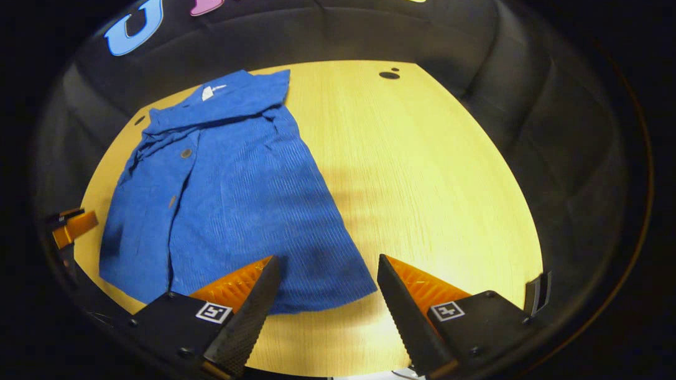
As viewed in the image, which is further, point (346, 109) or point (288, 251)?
point (346, 109)

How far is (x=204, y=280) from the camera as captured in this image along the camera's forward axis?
160 mm

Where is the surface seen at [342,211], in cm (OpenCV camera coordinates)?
(0.5, 2.8, 23.1)

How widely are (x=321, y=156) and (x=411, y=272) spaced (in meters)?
0.21

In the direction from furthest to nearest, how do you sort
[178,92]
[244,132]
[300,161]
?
[178,92], [244,132], [300,161]

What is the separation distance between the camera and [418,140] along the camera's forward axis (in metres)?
0.30

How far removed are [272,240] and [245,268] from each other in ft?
0.23

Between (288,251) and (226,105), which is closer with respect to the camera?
(288,251)

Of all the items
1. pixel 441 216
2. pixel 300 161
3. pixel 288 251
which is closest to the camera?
pixel 288 251

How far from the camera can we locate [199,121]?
31.4cm

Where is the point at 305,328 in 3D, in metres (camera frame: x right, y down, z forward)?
(-0.029, 0.158, 0.152)

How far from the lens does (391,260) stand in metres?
0.14

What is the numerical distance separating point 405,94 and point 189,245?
1.678 ft

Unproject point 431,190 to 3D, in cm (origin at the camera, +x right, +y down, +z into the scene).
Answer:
(12.4, 0.1, 24.4)

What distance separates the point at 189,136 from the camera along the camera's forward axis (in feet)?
0.99

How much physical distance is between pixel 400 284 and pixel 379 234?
0.11m

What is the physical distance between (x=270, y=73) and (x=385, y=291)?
0.65m

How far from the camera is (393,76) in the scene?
0.45 m

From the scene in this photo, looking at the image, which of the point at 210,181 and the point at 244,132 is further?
the point at 244,132

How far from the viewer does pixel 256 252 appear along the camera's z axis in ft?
0.61

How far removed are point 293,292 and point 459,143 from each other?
35.1 cm

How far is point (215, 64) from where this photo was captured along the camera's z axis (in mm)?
440

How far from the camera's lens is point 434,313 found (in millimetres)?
68
